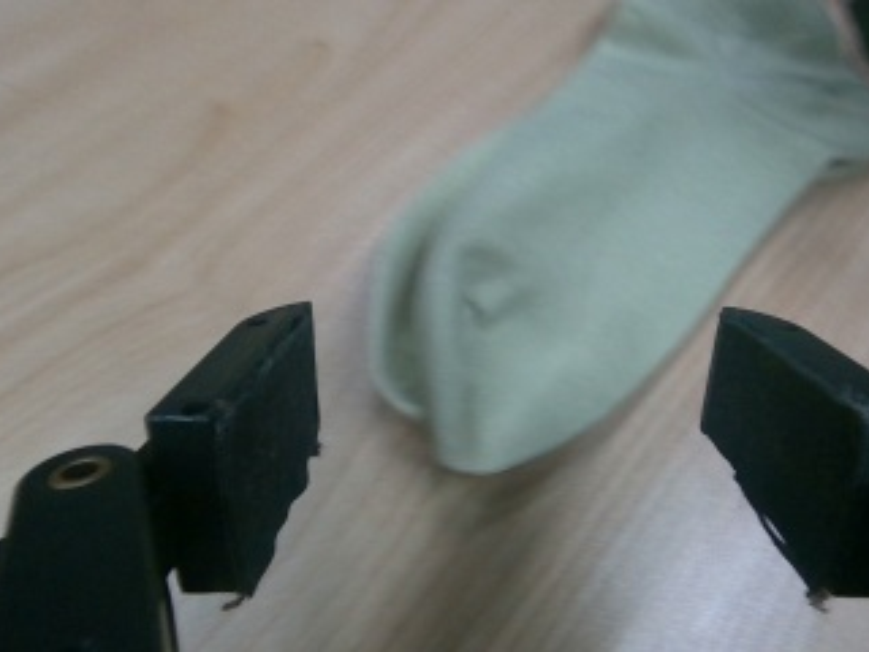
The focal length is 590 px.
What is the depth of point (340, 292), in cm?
16.1
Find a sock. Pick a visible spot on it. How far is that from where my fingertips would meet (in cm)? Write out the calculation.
Where the fingertips would meet: pixel (512, 360), depth: about 11.2 cm
Sock: pixel (566, 251), depth: about 16.8 cm
Ahead = object depth - fingertip depth = 16.8 - 11.2 = 5.6 cm
Right of the fingertips: about 2.1 cm
Down from the fingertips: about -2.8 cm
Distance = sqrt(ahead^2 + right^2 + down^2) = sqrt(5.6^2 + 2.1^2 + (-2.8)^2) = 6.6 cm
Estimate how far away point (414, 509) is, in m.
0.136
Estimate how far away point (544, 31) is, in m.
0.214
